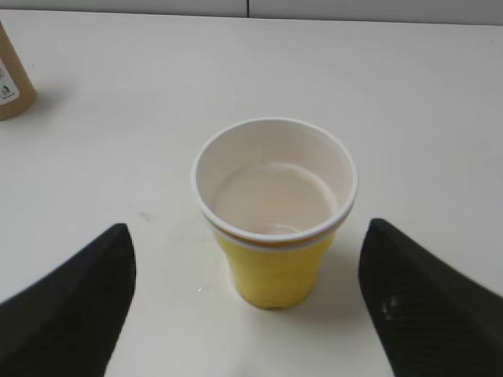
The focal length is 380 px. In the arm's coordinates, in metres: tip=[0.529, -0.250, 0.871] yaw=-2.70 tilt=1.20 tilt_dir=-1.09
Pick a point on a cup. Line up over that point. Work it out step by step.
Cup: at (275, 180)
Spot straight below the gripper: (265, 360)
Offset right in the image ≈ 0.011 m
Offset up in the image ≈ 0.072 m
Image right, in the arm's axes = (cos(yaw), sin(yaw)) = (cos(-2.70), sin(-2.70)) = (-0.904, -0.427)
Image up, in the arm's axes = (-sin(yaw), cos(yaw)) = (0.427, -0.904)
Move = offset right × image right + offset up × image up = 0.011 × (-0.904, -0.427) + 0.072 × (0.427, -0.904) = (0.021, -0.070) m
New position = tip + move = (0.529, -0.250) + (0.021, -0.070) = (0.550, -0.320) m
Distance to move = √(0.021² + (-0.070)²) = 0.073 m
Already lined up (within 0.02 m)? 0.073 ≥ 0.02, so no
